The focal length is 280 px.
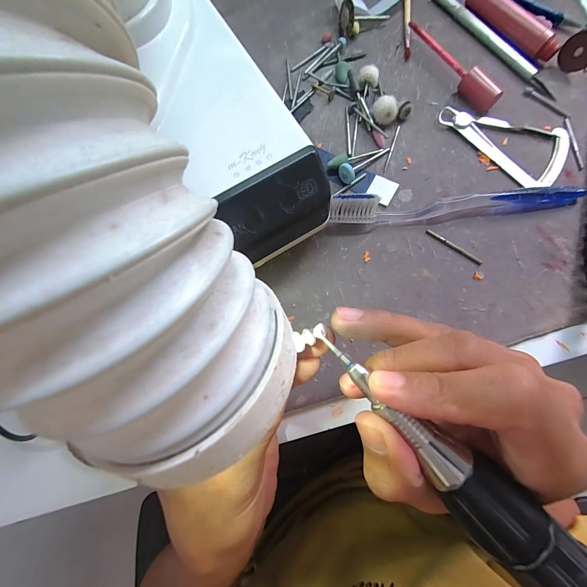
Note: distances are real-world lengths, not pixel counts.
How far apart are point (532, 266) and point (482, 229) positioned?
1.65 inches

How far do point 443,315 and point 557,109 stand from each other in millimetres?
199

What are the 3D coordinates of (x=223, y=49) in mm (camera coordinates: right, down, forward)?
(-40, -140, 162)

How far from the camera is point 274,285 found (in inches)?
7.92

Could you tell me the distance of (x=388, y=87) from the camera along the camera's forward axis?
9.21 inches

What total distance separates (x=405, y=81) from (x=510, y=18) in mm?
96

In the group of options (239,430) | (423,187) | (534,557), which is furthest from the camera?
(423,187)

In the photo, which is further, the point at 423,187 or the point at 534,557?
the point at 423,187

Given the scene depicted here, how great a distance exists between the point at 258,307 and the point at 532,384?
0.085 metres

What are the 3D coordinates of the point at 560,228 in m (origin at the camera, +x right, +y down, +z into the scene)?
(0.195, -0.048, 0.207)

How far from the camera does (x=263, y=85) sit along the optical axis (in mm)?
159

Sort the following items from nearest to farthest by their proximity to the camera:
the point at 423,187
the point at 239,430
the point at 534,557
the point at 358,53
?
the point at 239,430 < the point at 534,557 < the point at 423,187 < the point at 358,53

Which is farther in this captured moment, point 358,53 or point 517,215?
point 358,53

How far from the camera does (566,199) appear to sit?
20.6cm

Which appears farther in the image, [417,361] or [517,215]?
[517,215]

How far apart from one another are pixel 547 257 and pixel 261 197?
0.682 feet

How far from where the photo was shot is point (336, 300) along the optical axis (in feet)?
0.656

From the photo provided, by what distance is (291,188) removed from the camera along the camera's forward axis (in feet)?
0.497

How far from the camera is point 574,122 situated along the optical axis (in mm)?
224

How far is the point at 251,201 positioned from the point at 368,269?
3.92 inches

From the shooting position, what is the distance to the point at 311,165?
150 millimetres

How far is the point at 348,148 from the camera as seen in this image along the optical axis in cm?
22.2

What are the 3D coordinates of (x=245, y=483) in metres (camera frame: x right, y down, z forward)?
(-0.019, 0.076, 0.114)
